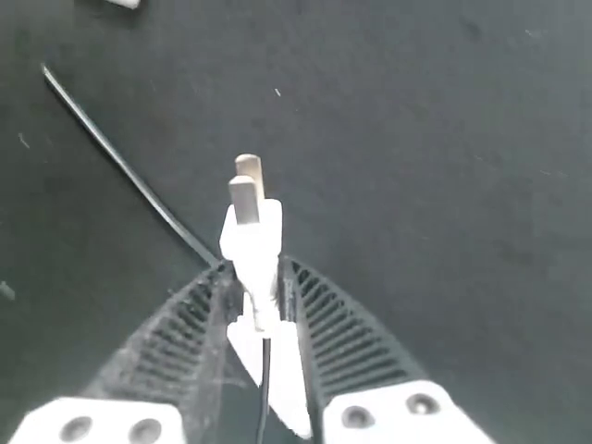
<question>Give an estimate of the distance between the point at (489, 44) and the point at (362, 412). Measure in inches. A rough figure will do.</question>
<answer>roughly 10 in</answer>
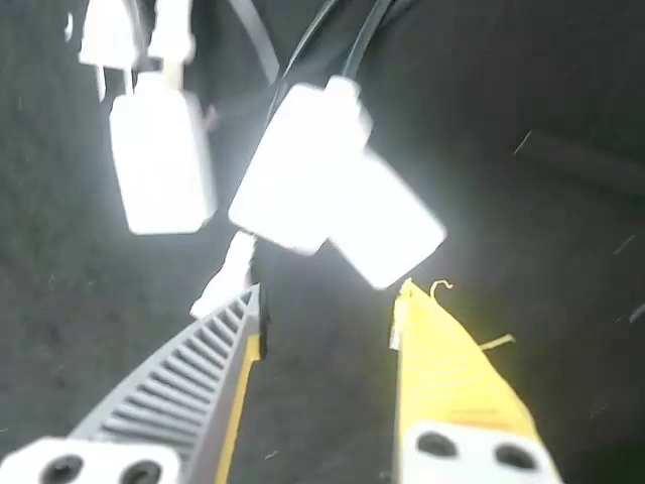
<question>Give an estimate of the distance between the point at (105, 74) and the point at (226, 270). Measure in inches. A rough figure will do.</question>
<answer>roughly 4 in</answer>
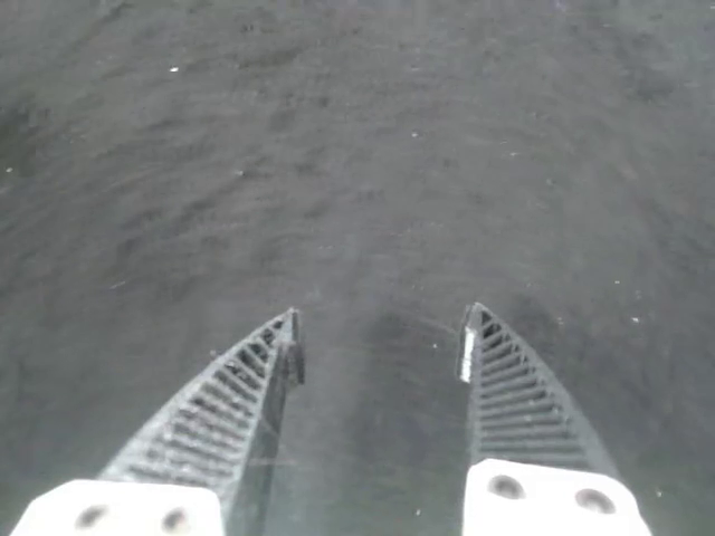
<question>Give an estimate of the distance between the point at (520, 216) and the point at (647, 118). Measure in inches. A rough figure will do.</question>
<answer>roughly 2 in</answer>
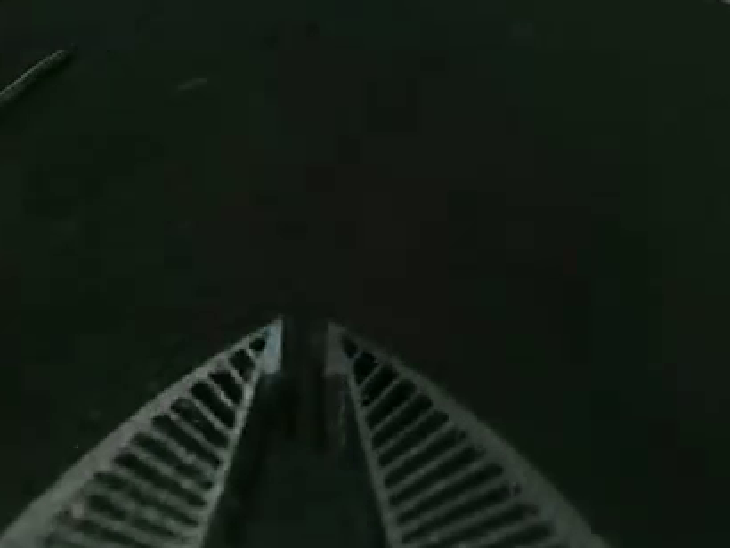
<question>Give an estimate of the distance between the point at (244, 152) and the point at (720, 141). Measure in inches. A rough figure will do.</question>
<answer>roughly 10 in</answer>
